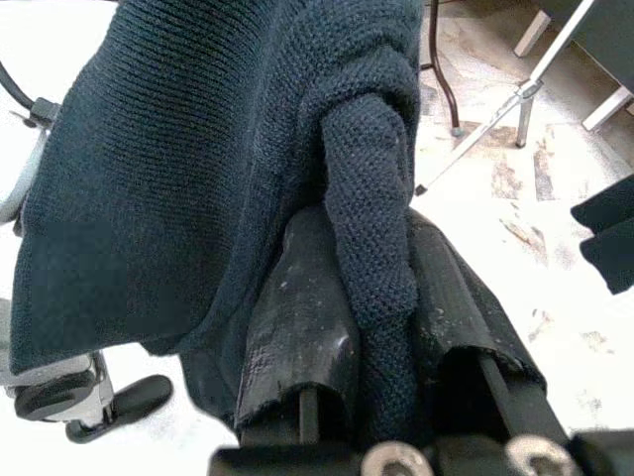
1. Of the two, the spot at <27, 390> and the spot at <87, 448>, which one is farther back?
the spot at <87, 448>
2. Of the two, the spot at <187, 155> and the spot at <521, 248>, which one is farther back?
the spot at <521, 248>
3. Of the two, the spot at <475, 298> and the spot at <13, 447>, which one is farther back?
the spot at <13, 447>
4. Quick one: depth of the spot at <596, 110> (cm)?
115.9 cm
